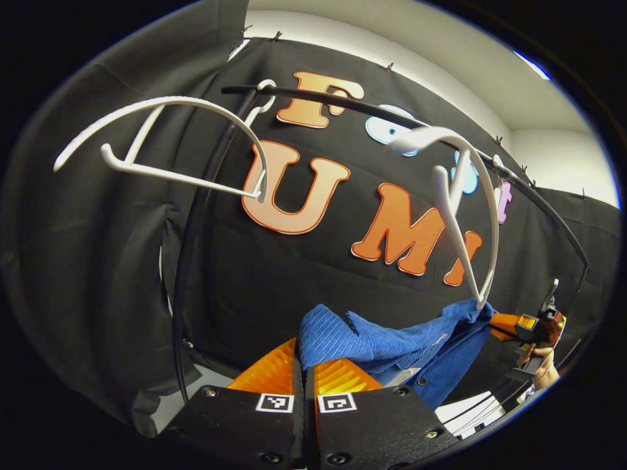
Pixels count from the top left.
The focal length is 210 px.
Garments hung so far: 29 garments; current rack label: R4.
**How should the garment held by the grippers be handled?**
Hold it gently without overstretching the fabric

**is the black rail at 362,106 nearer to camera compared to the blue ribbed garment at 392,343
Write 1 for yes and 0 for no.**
0

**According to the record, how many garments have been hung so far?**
A total of 29 garments have been hung so far.

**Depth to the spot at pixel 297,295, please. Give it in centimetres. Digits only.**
70.5

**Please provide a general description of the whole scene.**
A gripper with orange fingers holds a blue ribbed garment, while a second gripper is visible on the right. Pale hangers hang from a dark rack in front of a black cloth backdrop. Large decorative letters are attached to the backdrop.

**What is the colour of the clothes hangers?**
White

